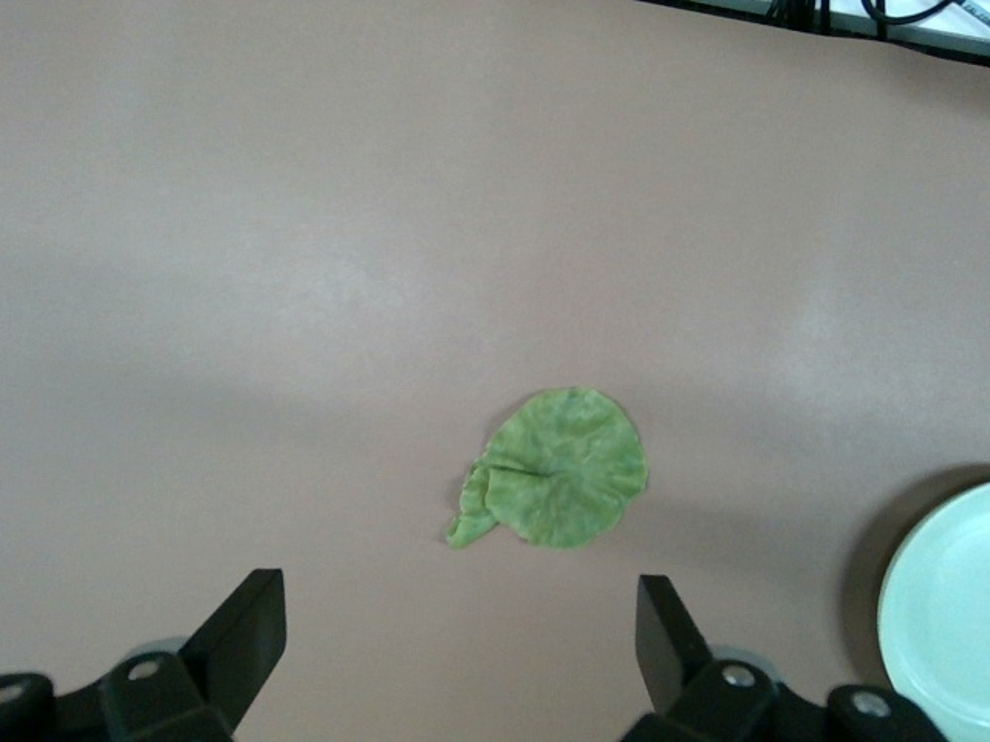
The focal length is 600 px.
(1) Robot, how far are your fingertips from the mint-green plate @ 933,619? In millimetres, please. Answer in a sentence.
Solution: Measured at the fingertips, my distance to the mint-green plate @ 933,619 is 402 mm.
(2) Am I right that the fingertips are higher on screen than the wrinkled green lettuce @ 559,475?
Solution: No.
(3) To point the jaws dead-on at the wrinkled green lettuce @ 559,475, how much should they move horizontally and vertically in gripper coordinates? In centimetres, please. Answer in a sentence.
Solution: To line the gripper up with the wrinkled green lettuce @ 559,475 in its own frame, it should move 5.1 cm to the right and 2.7 cm down.
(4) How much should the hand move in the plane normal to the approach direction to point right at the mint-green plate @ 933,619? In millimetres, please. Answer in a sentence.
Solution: The sideways and vertical offset from the gripper's axis to the mint-green plate @ 933,619 is 305 mm to the right and 123 mm down.
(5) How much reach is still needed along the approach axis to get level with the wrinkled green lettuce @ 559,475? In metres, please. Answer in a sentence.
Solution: The fingertips would come level with the wrinkled green lettuce @ 559,475 after a forward move of 0.248 m.
